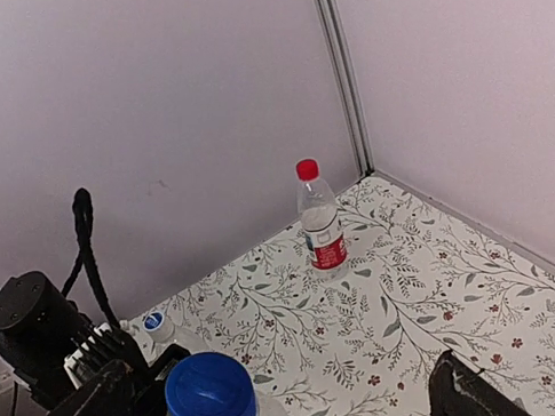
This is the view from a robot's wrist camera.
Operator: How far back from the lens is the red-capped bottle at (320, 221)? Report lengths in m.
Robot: 0.606 m from the camera.
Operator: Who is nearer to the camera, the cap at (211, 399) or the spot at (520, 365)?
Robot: Closer: the cap at (211, 399)
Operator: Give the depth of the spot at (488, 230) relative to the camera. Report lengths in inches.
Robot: Maybe 25.2 in.
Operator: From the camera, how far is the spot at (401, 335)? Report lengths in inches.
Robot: Roughly 21.5 in from the viewpoint.
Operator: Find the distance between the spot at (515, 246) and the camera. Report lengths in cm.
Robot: 59.2 cm from the camera.
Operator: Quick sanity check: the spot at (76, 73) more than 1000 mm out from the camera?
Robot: no
